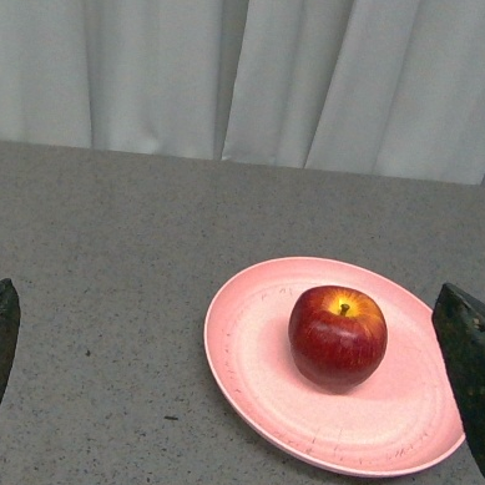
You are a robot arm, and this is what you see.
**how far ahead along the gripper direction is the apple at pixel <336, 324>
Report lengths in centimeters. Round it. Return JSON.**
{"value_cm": 21}

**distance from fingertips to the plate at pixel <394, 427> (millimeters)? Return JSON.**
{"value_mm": 370}

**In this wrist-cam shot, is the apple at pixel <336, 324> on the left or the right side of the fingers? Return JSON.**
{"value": "right"}

